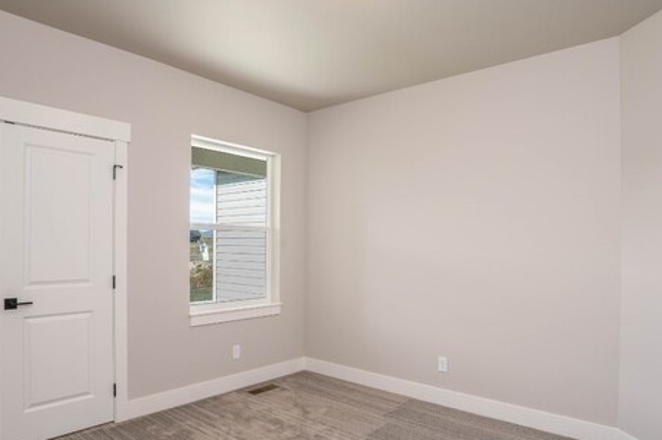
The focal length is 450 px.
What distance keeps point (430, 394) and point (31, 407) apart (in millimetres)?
3122

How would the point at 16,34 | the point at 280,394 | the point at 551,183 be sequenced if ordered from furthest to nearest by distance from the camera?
the point at 280,394
the point at 551,183
the point at 16,34

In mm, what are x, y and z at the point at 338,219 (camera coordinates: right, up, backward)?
(74, 12, -4901)

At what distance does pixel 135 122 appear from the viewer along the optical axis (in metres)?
3.60

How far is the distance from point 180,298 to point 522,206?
2953 mm

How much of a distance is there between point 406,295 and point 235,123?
7.67ft

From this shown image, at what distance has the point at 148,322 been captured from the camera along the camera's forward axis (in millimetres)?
3683

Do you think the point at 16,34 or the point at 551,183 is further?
the point at 551,183

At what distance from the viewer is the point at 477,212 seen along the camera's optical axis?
392 cm

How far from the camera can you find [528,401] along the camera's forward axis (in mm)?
3631

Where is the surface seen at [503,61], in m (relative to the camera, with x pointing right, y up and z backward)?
(1.41, 1.30, -3.74)

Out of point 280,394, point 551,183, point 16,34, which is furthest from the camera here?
point 280,394

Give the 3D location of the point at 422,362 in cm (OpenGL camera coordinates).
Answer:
(83, -130, -421)

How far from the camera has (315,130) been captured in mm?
5153

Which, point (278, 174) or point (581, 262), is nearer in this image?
point (581, 262)

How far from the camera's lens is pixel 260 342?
183 inches

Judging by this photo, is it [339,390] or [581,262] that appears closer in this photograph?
[581,262]

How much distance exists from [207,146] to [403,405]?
295 centimetres

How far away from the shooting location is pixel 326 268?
16.4ft

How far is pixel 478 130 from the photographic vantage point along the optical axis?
3.93m

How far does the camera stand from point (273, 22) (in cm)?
305

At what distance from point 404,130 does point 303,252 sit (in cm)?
177

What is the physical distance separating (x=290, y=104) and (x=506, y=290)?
2862 millimetres
